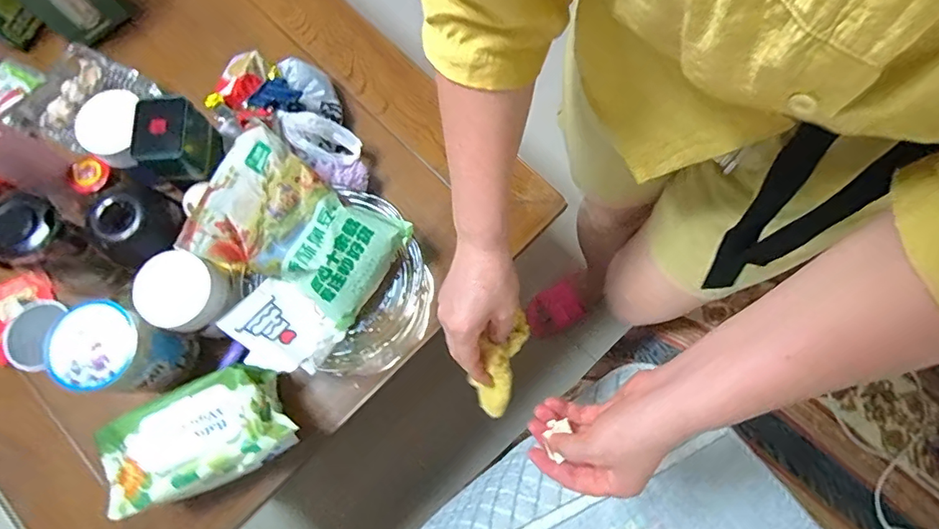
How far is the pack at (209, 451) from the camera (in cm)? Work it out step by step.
Endpoints: (107, 506), (299, 426)
True size ≈ 23.5 cm
Apparent size = sqrt((299 - 107)^2 + (506 - 426)^2) = 208 px
Focal length ≈ 500 px
Distance = focal length * true size / apparent size = 500 * 23.5 / 208 = 56.5 cm
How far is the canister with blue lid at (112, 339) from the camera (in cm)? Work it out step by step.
Endpoints: (44, 347), (199, 344)
True size ≈ 18.5 cm
Apparent size = sqrt((199 - 44)^2 + (347 - 344)^2) = 155 px
Distance = focal length * true size / apparent size = 500 * 18.5 / 155 = 59.7 cm
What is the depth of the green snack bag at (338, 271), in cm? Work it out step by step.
Endpoints: (401, 218), (332, 325)
True size ≈ 15.8 cm
Apparent size = sqrt((401 - 332)^2 + (325 - 218)^2) = 127 px
Distance = focal length * true size / apparent size = 500 * 15.8 / 127 = 62.2 cm
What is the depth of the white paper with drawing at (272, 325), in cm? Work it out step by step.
Endpoints: (244, 363), (315, 302)
True size ≈ 11.6 cm
Apparent size = sqrt((315 - 244)^2 + (363 - 302)^2) = 94 px
Distance = focal length * true size / apparent size = 500 * 11.6 / 94 = 61.7 cm
